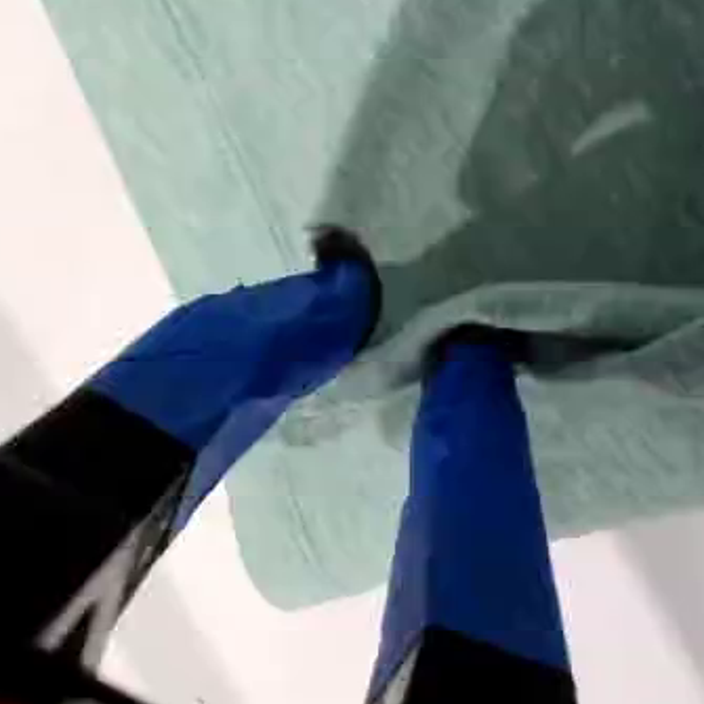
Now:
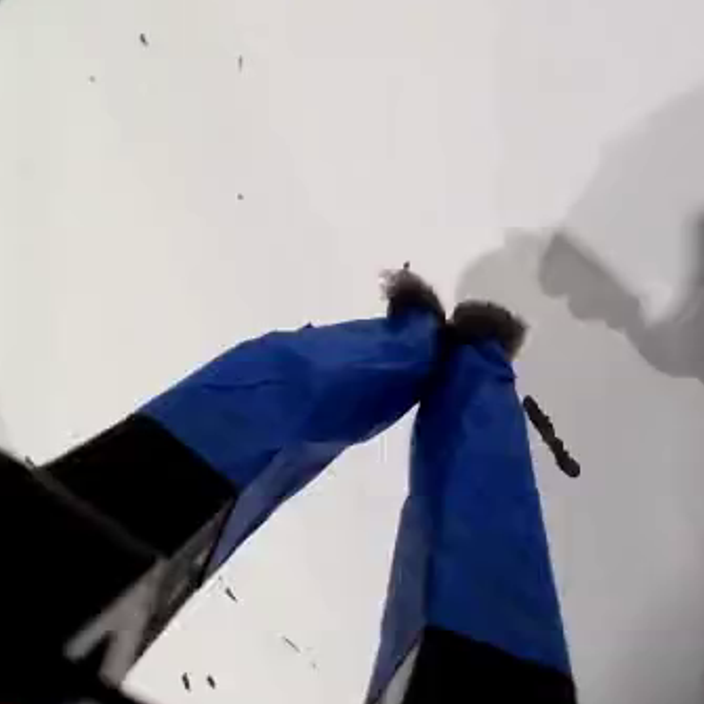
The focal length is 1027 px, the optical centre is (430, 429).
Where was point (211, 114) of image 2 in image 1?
[683, 638]
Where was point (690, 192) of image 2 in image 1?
out of view
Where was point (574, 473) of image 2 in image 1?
out of view
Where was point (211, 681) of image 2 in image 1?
out of view
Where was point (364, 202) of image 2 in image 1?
out of view
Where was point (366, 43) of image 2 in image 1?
out of view
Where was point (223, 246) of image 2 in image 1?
out of view
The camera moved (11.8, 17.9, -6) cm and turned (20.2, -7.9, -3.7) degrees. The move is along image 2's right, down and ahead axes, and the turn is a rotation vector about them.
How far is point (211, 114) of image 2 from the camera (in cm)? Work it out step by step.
Same point in image 1: (683, 638)
Lens distortion: small
Without the rotation = (683, 638) rotated by (-20.2, 7.9, 3.7) degrees = (865, 1113)
Disparity in y = 1113 - 114 = 999 px
Pixels from centre = 1113 - 429 = 684 px
Depth = (focal length * move down - pixels from centre * move ahead) / disparity = (1027 * 17.9 - 684 * (-6)) / 999 = (18383.3 - (-4104)) / 999 = 22487.3 / 999 = 22.5 cm
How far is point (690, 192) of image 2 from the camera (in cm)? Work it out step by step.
Same point in image 1: out of view, so can't triangulate
Depth ~ 16.3 cm
